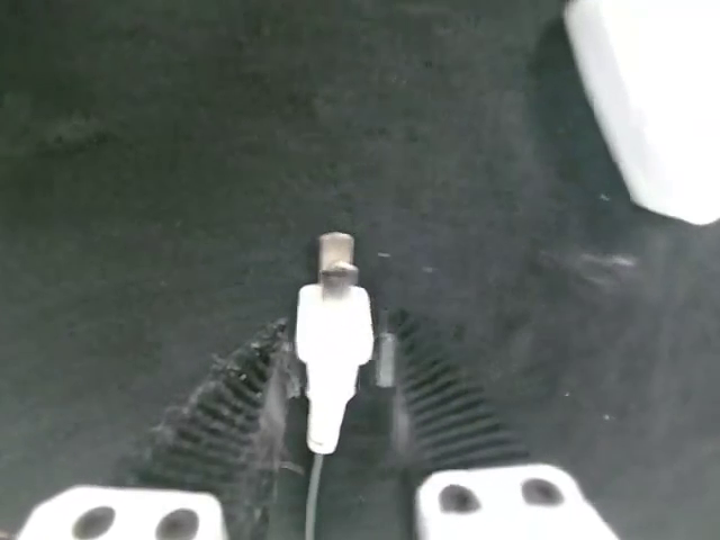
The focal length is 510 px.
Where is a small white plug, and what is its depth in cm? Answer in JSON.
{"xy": [334, 326], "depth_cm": 10.9}
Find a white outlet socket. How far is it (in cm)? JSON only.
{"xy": [653, 101], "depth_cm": 9.3}
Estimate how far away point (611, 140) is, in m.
0.109
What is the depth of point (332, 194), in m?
0.108
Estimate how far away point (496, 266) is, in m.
0.118
